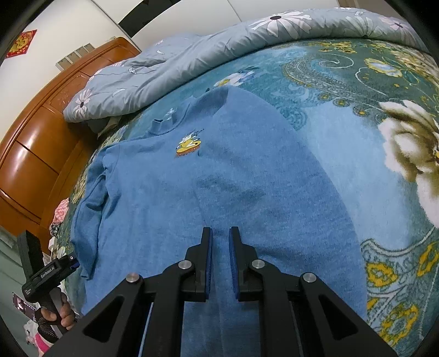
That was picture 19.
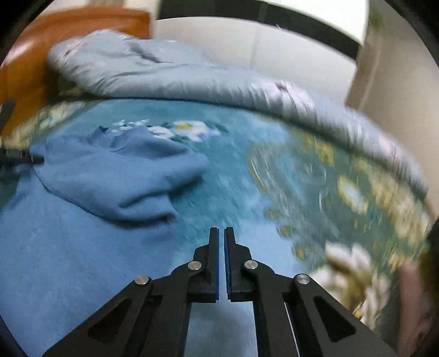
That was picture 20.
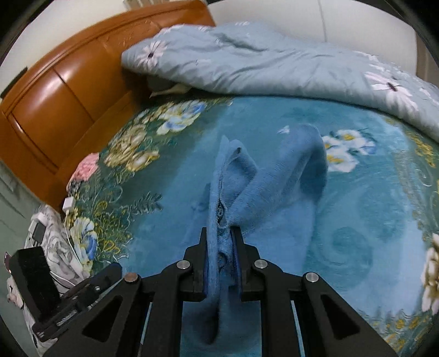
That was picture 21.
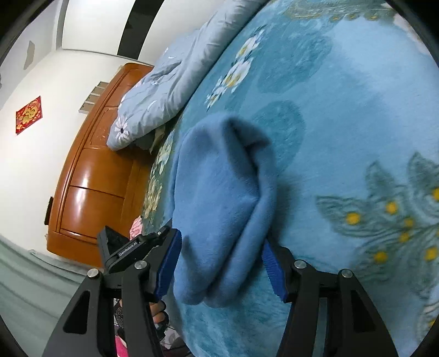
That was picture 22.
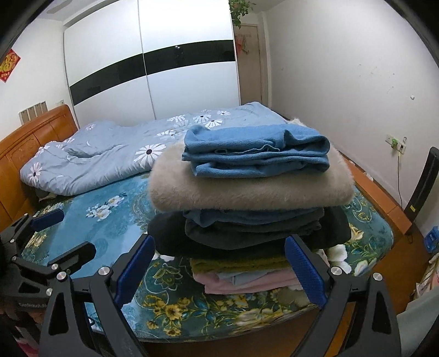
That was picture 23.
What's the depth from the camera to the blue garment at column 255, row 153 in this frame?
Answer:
In camera coordinates, the blue garment at column 255, row 153 has a depth of 0.209 meters.
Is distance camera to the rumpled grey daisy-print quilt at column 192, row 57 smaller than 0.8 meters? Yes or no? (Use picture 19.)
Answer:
Yes
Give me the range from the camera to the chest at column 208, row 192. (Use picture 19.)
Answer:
The range from the camera to the chest at column 208, row 192 is 0.159 meters.
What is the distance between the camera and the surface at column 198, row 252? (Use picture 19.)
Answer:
The camera depth at the surface at column 198, row 252 is 0.094 meters.
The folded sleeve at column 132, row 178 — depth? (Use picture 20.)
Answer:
The z-distance from the camera to the folded sleeve at column 132, row 178 is 0.149 meters.
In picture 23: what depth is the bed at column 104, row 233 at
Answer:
The z-distance from the camera to the bed at column 104, row 233 is 0.520 meters.
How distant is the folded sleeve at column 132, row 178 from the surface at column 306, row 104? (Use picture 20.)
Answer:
Between the surface at column 306, row 104 and the folded sleeve at column 132, row 178, the distance is 0.443 meters.
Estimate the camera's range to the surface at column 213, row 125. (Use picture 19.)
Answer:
In camera coordinates, the surface at column 213, row 125 has a depth of 0.203 meters.
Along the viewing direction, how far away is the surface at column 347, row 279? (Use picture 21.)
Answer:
Relative to the camera, the surface at column 347, row 279 sits at a depth of 0.153 meters.
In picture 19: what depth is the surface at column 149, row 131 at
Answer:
Looking through the camera, the surface at column 149, row 131 is about 0.331 meters away.
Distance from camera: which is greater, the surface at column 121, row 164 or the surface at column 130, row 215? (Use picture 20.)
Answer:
Comparing the surface at column 130, row 215 and the surface at column 121, row 164, the more distant object is the surface at column 121, row 164.
